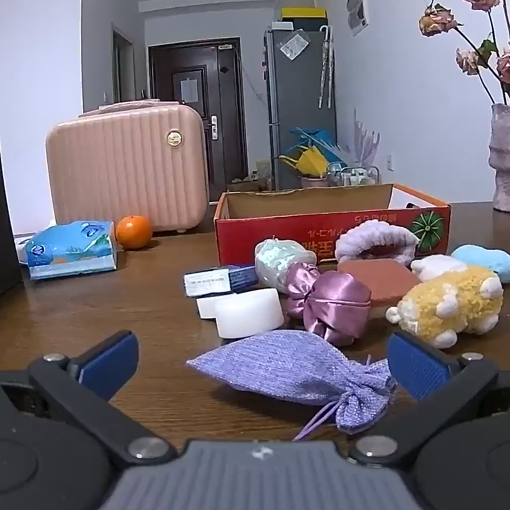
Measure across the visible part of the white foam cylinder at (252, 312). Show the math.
Real size ≈ 5.7 cm
Opposite edges: (216, 321), (281, 306)
Apparent size = √((281 - 216)² + (321 - 306)²) = 67 px
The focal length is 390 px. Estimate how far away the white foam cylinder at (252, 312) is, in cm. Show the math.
Depth = focal length × real size / apparent size = 390 × 5.7 / 67 = 33.2 cm
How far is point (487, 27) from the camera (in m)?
1.002
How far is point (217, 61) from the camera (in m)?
4.619
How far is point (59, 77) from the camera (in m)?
2.489
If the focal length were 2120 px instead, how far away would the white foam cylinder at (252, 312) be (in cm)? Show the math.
Depth = focal length × real size / apparent size = 2120 × 5.7 / 67 = 180.4 cm
